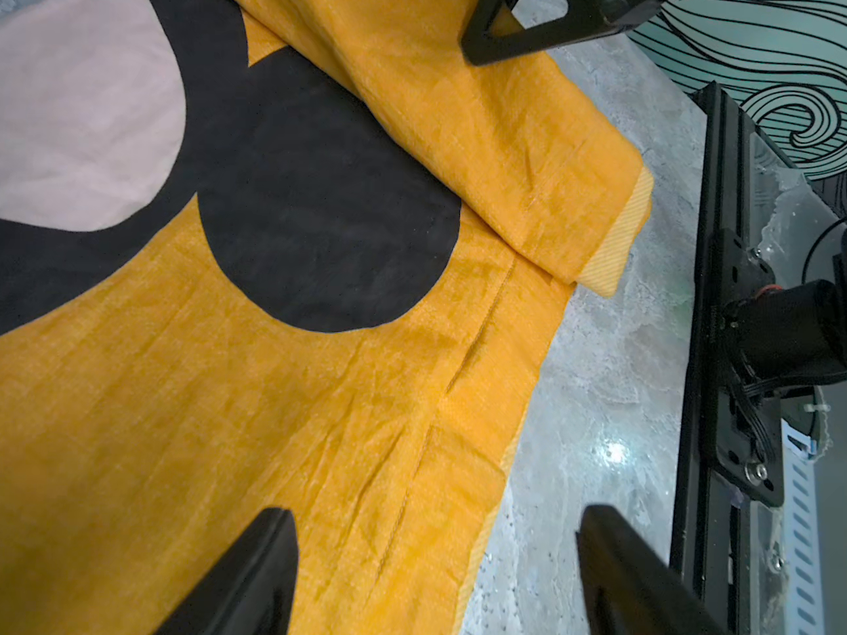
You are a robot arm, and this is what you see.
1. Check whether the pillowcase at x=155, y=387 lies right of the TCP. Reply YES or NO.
NO
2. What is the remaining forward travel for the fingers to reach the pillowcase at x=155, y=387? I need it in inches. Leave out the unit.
2.5
